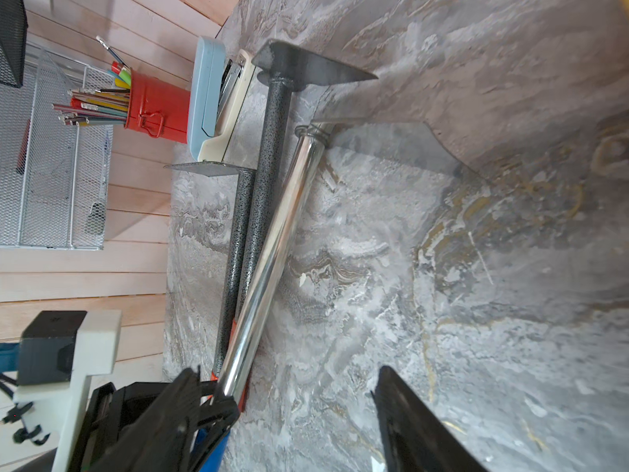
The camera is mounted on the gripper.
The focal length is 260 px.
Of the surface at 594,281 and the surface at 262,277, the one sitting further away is the surface at 262,277.
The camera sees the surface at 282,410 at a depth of 25 centimeters.
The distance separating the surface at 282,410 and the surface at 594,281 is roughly 24 centimeters.
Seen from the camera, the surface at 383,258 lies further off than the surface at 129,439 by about 12 centimeters.
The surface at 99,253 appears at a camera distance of 55 centimeters.
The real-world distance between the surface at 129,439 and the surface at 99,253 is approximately 66 centimeters.
